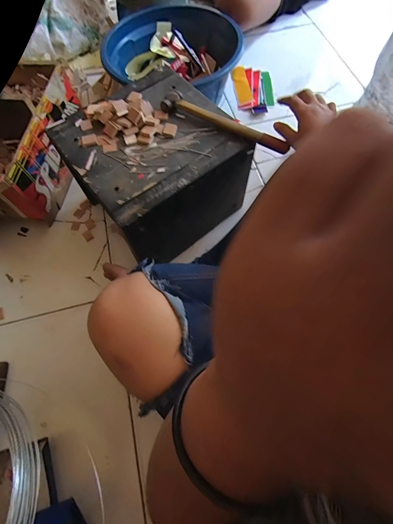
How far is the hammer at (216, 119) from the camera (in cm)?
47.5
